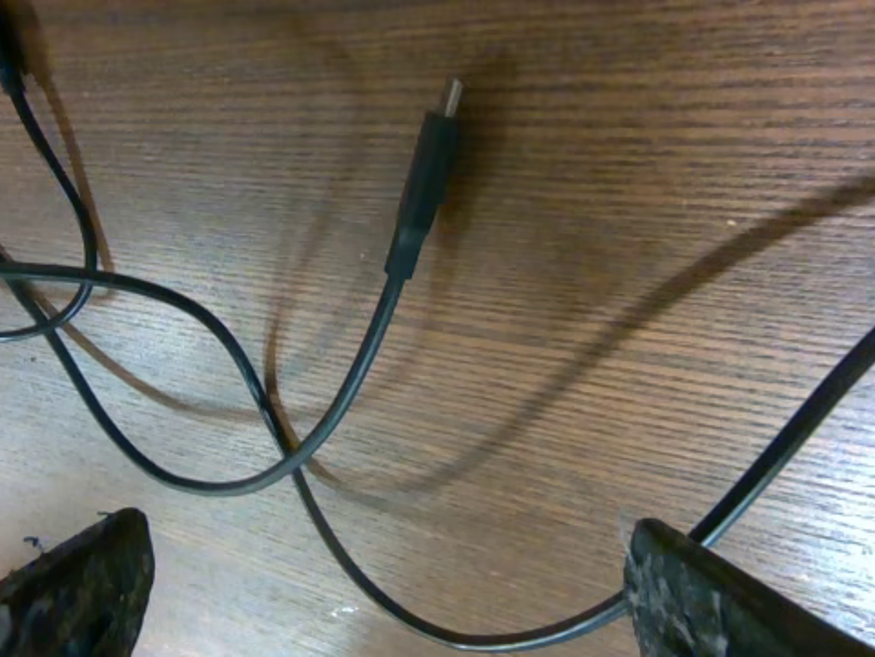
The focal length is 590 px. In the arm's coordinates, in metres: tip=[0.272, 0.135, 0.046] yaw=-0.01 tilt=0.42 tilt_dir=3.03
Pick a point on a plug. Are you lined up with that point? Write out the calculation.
Plug: pixel (425, 190)
Where the gripper would land: (491, 391)
Gap right in the picture ≈ -0.013 m
Gap up in the picture ≈ 0.049 m
Picture right, in the arm's axes = (cos(yaw), sin(yaw)) = (cos(-0.01), sin(-0.01)) = (1.000, -0.010)
Picture up, in the arm's axes = (-sin(yaw), cos(yaw)) = (0.010, 1.000)
Move = gap right * picture right + gap up * picture up = -0.013 * (1.000, -0.010) + 0.049 * (0.010, 1.000) = (-0.013, 0.049) m
New position = tip + move = (0.272, 0.135) + (-0.013, 0.049) = (0.259, 0.184) m
Distance to move = sqrt((-0.013)^2 + 0.049^2) = 0.051 m
Lined up (within 0.02 m)? 0.051 >= 0.02, so no
